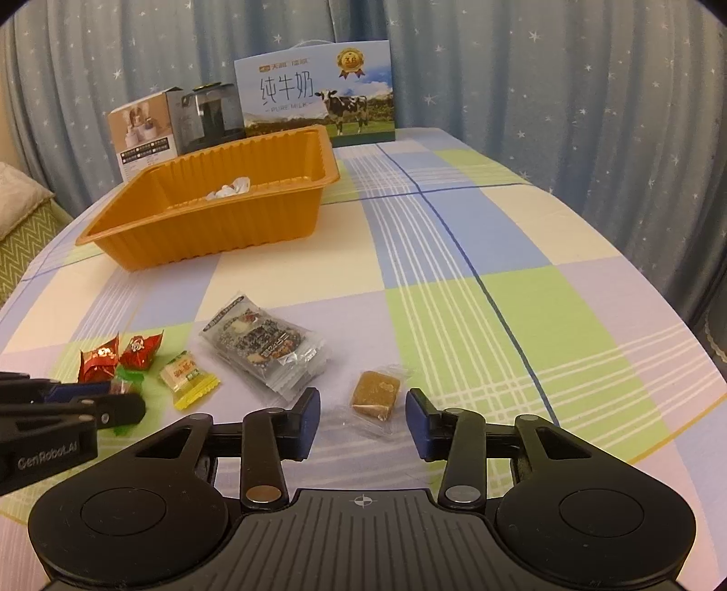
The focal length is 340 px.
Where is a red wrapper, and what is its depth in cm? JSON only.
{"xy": [140, 352], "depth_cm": 19.1}
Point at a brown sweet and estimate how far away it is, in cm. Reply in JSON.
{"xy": [375, 394], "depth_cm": 16.7}
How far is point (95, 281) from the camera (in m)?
0.305
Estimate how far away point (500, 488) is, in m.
0.121
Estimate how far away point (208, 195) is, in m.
0.400
